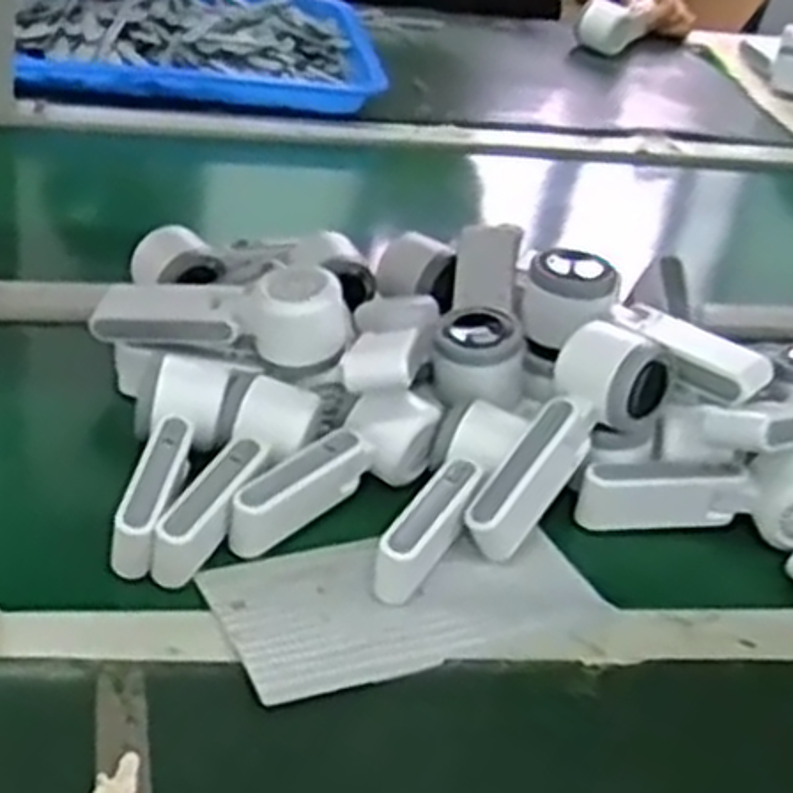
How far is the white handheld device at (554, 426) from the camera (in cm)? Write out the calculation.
Endpoints: (651, 341), (466, 529)
True size ≈ 15.9 cm
Size in pixels = √((651 - 466)² + (529 - 341)²) = 264 px
Focal length ≈ 1220 px
Depth = focal length × true size / size in pixels = 1220 × 15.9 / 264 = 73.5 cm
